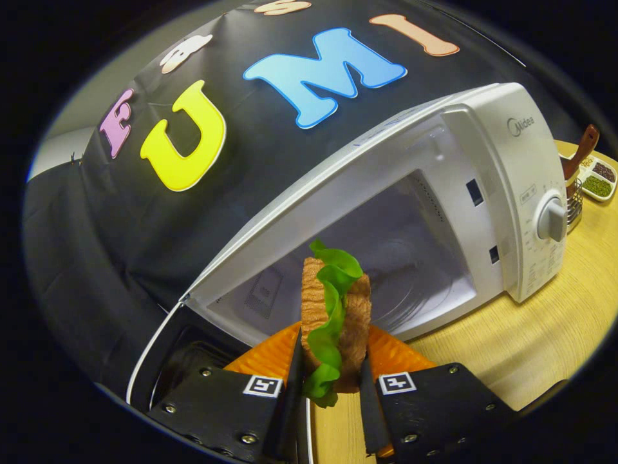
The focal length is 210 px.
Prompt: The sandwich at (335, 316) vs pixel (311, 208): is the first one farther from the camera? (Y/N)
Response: N

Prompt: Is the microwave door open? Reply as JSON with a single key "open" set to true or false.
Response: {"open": true}

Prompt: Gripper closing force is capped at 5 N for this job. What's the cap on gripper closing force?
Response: The gripper closing force is capped at 5 N.

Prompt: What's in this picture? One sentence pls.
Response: A gripper is holding a toy-like sandwich with green lettuce in front of an open white microwave.

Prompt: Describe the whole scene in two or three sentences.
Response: A fisheye wrist view shows a gripper with black-and-white markers holding a sandwich with a green leafy filling in front of an open white microwave on a light wood surface. Behind it is a black backdrop with large colorful letters. At the right edge there's a container with a brown-handled utensil and a white divided dish.

